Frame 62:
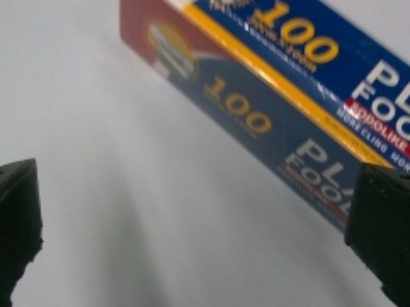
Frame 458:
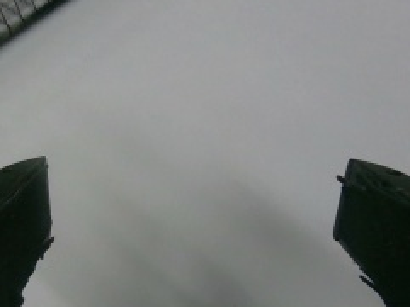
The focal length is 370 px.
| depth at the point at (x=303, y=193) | 20.6 cm |
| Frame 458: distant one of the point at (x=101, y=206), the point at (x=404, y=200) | the point at (x=101, y=206) |
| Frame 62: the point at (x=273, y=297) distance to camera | 17.3 cm |
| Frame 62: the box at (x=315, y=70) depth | 15.5 cm |
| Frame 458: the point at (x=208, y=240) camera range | 18.7 cm |
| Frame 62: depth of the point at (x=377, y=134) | 14.7 cm |
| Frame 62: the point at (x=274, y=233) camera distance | 18.4 cm |
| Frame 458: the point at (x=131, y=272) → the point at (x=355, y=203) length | 11.9 cm |
